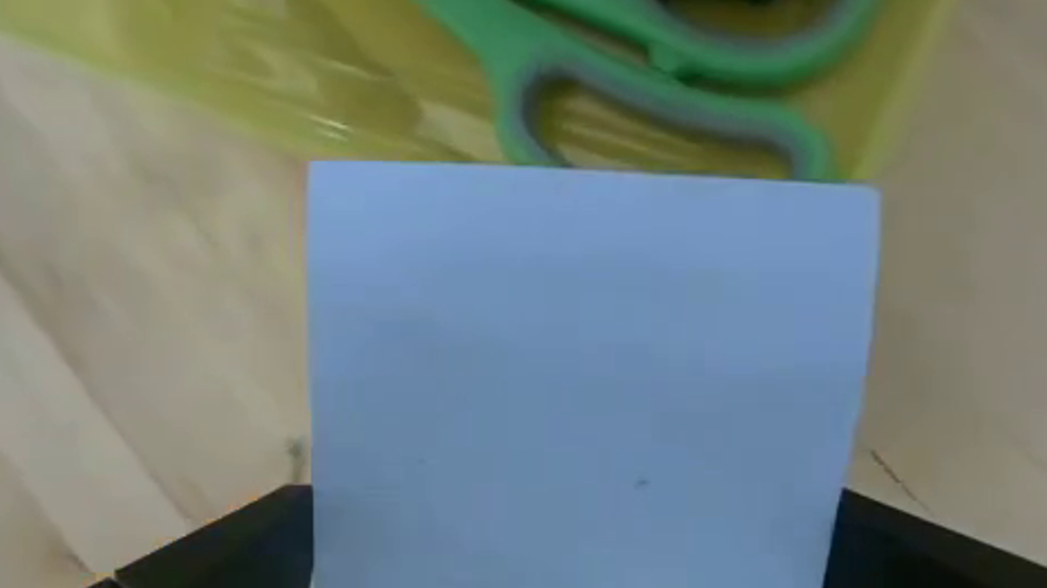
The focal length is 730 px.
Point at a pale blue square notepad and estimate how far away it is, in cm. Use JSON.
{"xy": [589, 419], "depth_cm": 9.6}
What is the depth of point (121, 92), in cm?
21.5
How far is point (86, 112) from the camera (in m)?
0.221
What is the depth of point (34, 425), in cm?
23.9
